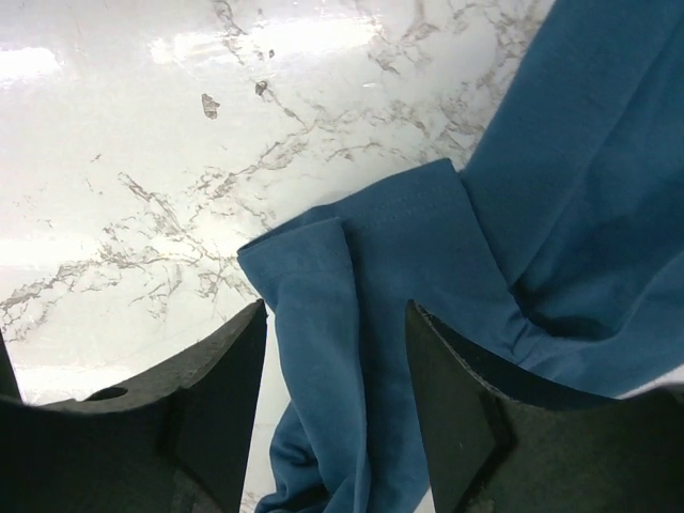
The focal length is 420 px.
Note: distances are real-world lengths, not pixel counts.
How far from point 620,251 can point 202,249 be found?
17.9 centimetres

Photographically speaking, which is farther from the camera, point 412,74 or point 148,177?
point 148,177

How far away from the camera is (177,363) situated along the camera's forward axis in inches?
3.67

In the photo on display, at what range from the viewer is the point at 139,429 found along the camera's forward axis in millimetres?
57

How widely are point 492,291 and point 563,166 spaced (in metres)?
0.049

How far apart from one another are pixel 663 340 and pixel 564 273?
6.4 centimetres

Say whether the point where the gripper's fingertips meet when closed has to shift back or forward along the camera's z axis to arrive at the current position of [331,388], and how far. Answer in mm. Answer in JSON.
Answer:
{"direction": "forward", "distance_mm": 30}

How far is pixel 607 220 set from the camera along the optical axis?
0.157m

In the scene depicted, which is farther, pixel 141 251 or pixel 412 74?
pixel 141 251

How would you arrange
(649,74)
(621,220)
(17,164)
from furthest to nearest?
(17,164)
(621,220)
(649,74)

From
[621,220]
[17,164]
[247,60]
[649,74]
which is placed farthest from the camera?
[17,164]

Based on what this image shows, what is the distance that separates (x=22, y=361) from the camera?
0.237 metres

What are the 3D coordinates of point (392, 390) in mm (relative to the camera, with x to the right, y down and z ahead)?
(22, 56, 174)

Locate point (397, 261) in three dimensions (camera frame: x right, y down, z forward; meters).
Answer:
(0.022, 0.002, 0.159)

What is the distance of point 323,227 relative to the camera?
16.0 centimetres

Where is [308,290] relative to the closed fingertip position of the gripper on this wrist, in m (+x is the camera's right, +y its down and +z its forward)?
(-0.011, -0.007, 0.026)

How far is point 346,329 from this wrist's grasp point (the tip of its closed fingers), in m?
0.019

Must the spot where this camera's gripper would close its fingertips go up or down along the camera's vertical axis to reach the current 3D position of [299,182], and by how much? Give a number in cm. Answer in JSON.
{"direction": "up", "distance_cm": 5.5}

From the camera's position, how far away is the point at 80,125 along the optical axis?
193 mm

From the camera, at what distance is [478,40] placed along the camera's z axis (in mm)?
165

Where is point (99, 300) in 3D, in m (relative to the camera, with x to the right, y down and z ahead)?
(-0.127, 0.023, 0.220)

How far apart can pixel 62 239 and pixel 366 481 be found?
0.188 m

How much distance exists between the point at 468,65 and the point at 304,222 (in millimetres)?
93

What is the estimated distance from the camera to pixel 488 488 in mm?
70

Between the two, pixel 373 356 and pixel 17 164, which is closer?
pixel 373 356

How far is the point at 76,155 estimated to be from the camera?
7.79 inches

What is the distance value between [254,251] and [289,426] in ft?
0.321
